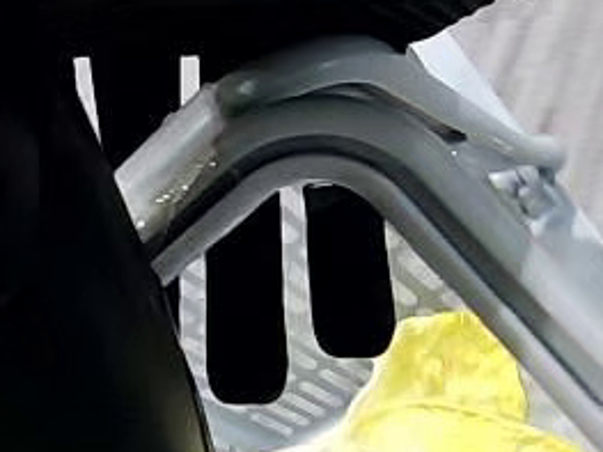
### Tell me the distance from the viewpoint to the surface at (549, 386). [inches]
The surface at (549, 386) sits about 3.8 in away.

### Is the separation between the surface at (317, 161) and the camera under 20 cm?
yes

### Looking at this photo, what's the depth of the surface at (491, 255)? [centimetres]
That's 8.9 cm.

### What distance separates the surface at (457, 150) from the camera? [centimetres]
That's 8.8 cm.

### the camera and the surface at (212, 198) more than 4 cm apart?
yes

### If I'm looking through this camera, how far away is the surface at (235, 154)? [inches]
Roughly 3.2 in from the viewpoint.

